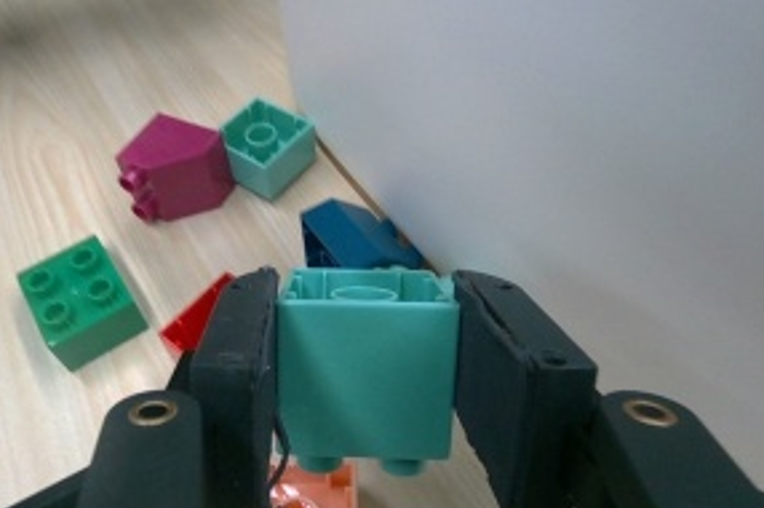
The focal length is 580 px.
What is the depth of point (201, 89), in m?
0.293
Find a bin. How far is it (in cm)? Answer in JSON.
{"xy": [605, 159], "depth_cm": 11.0}
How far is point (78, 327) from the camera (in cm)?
19.3
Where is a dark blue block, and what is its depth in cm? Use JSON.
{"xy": [353, 239], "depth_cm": 19.1}
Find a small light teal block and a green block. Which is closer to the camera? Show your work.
Small light teal block: pixel (268, 148), depth: about 23.7 cm
Green block: pixel (81, 300), depth: about 20.0 cm
Comparison: 20.0 < 23.7
Closer: green block
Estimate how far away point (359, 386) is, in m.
0.100
